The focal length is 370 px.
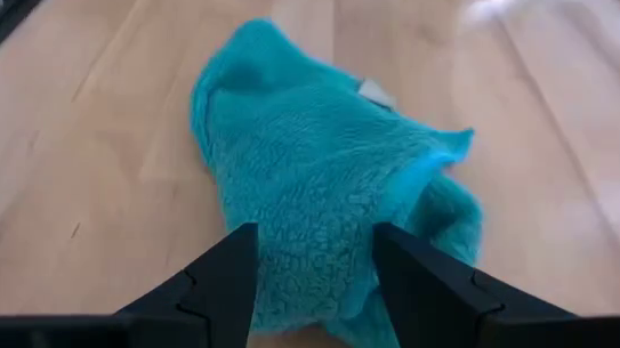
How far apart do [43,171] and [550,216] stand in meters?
0.245

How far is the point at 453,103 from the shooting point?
238 millimetres

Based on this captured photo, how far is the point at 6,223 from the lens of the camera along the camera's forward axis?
0.143m

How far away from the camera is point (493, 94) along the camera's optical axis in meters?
0.250

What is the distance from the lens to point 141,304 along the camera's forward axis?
6.0 centimetres

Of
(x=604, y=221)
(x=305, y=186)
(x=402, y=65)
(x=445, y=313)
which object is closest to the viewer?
(x=445, y=313)

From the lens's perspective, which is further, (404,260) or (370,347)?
(370,347)

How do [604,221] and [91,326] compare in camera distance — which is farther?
[604,221]

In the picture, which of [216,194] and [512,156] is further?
[512,156]

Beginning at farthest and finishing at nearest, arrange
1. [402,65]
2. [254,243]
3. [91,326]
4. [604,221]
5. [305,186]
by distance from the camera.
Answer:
[402,65] → [604,221] → [305,186] → [254,243] → [91,326]

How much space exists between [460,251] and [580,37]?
0.293 metres

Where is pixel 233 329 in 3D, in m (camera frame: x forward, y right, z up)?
(0.074, -0.016, -0.031)

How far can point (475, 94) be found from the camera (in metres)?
0.247

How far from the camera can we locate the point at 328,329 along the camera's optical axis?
0.434ft

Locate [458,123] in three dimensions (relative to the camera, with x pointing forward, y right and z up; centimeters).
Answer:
(22.5, 8.8, 3.0)

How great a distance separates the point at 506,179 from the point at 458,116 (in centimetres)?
4.8

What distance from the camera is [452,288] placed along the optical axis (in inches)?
2.74

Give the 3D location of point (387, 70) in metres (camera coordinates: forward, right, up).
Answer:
(0.249, 0.051, 0.069)

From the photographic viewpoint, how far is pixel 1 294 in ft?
0.417

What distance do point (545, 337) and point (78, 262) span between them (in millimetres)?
151

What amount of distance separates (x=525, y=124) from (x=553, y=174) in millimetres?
38

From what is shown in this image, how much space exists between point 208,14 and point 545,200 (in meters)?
0.240

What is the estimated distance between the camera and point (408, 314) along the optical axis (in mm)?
86
